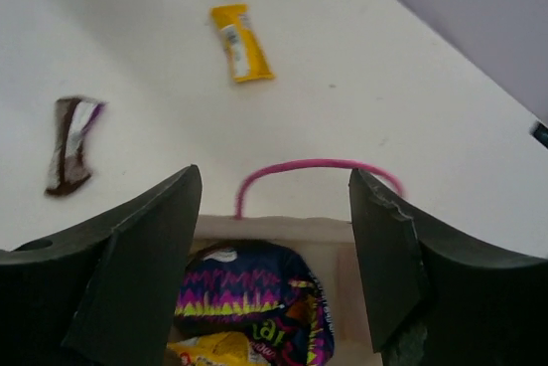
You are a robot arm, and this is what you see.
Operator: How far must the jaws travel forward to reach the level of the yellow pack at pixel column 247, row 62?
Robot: ~13.6 in
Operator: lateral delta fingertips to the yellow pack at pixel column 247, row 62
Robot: Left: 2.3 in
